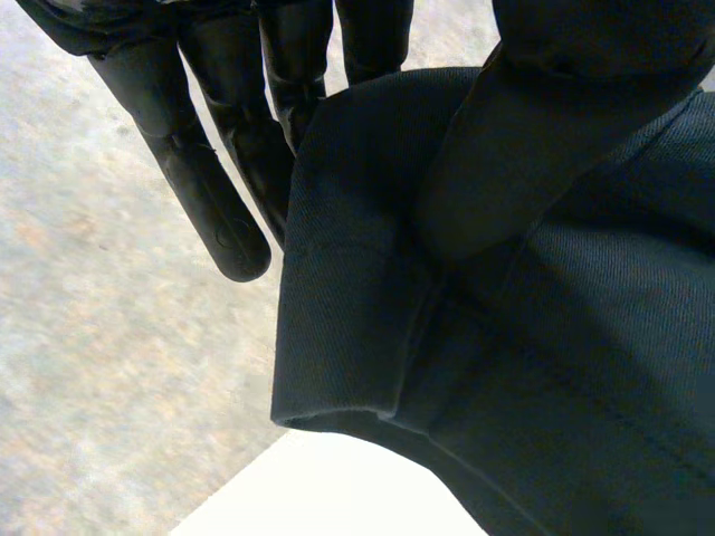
Q: What's the depth to pixel [139, 230] (cm)? Tell me briefly.
A: I'd estimate 60.2 centimetres.
Q: What's the depth to pixel [140, 304] (cm)? Tell me briefly.
A: I'd estimate 60.3 centimetres.
Q: What's the depth to pixel [63, 509] (cm)? Tell me briefly.
A: I'd estimate 57.6 centimetres.
Q: What's the depth to pixel [122, 362] (cm)? Tell me briefly.
A: I'd estimate 59.6 centimetres.
